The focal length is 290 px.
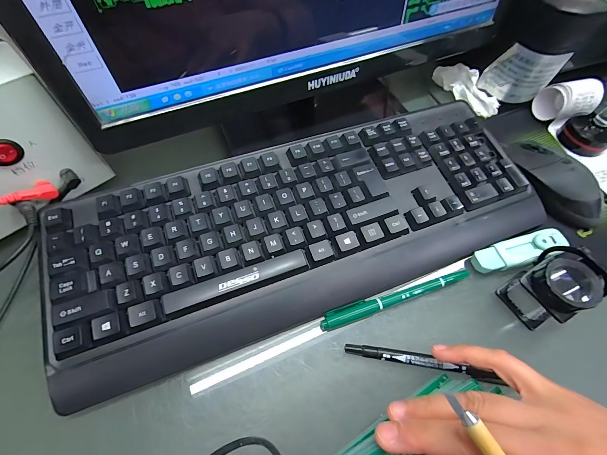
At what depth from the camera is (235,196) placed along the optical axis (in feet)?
0.832

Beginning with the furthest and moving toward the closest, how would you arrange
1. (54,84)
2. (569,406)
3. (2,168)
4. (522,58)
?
1. (522,58)
2. (2,168)
3. (54,84)
4. (569,406)

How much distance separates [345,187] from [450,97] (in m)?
0.250

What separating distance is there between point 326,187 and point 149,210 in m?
0.153

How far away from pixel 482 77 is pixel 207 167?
364 millimetres

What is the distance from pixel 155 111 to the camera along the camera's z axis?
0.785 ft

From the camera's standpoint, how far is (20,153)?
0.727 ft

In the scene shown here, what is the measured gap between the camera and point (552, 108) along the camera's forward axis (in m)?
0.379

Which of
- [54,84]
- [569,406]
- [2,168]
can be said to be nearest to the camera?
[569,406]

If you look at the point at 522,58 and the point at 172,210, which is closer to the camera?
the point at 172,210

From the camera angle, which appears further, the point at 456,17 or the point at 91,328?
the point at 456,17

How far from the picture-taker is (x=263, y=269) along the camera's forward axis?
0.749ft

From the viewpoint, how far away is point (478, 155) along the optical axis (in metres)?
0.297

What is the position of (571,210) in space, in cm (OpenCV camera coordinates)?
(26.7, -1.7, 28.9)

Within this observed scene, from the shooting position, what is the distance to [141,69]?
458 millimetres

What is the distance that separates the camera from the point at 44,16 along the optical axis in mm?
173

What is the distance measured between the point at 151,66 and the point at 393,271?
48.9 centimetres

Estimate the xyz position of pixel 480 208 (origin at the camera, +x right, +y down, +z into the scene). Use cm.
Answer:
(16.8, -1.8, 27.5)

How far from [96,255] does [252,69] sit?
0.196 metres

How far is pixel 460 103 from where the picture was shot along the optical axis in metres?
0.335

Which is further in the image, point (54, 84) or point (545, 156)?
point (545, 156)

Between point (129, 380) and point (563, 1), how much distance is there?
53.2cm

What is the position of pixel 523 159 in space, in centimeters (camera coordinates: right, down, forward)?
(23.7, -7.3, 31.3)
